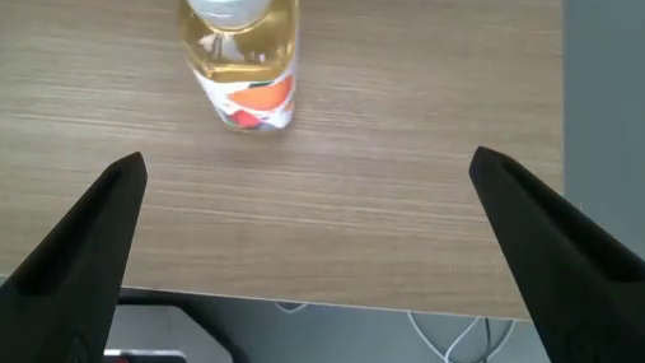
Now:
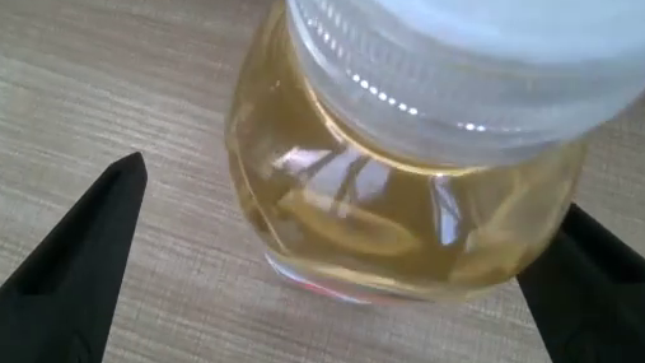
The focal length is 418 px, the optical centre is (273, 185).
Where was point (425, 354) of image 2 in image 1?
[319, 151]
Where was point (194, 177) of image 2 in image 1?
[168, 85]
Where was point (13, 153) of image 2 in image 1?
[52, 95]
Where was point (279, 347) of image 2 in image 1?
[239, 166]
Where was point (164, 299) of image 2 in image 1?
[169, 157]
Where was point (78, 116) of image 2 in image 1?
[85, 63]
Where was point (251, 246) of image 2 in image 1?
[211, 116]
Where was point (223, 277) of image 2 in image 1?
[199, 137]
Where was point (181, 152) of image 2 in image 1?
[156, 71]
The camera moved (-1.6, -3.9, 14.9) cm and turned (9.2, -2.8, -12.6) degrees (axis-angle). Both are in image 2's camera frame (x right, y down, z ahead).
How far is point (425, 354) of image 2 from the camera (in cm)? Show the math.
Same point in image 1: (319, 151)
Lens distortion: small
Corrected for the turn = (319, 151) rotated by (-9.2, 2.8, 12.6) degrees = (339, 231)
Parallax in y = 231 − 354 = -123 px
Pixels from centre = 231 − 185 = 46 px
Depth = (focal length × move down − pixels from centre × move ahead) ÷ parallax = (418 × (-3.9) − 46 × 14.9) ÷ (-123) = (-1630.2 − 685.4) ÷ (-123) = -2315.6 ÷ (-123) = 18.8 cm
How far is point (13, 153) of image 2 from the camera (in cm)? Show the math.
Same point in image 1: (52, 95)
Lens distortion: small
Corrected for the turn = (52, 95) rotated by (-9.2, 2.8, 12.6) degrees = (100, 123)
Parallax in x = 100 − 13 = 87 px
Pixels from centre = 100 − 273 = -173 px
Depth = (focal length × move right − pixels from centre × move ahead) ÷ parallax = (418 × (-1.6) − (-173) × 14.9) ÷ 87 = (-668.8 − (-2577.7)) ÷ 87 = 1908.9 ÷ 87 = 21.9 cm
